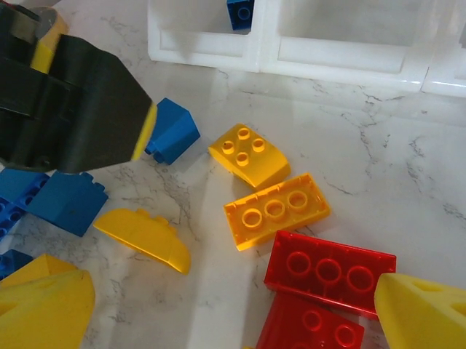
### Hey, in this wrist-cam shot, is the red brick near column 331, row 270 down or up from the upturned yellow brick near column 277, row 211?
down

### gripper close to the red brick near column 331, row 270: should it move right or left to line up?
right

### Do your fingertips sit right of the upturned yellow brick near column 277, row 211?
Nope

### Is 80 millimetres forward too far, in the sense that the gripper's fingertips would go past the red brick near column 331, row 270?
Yep

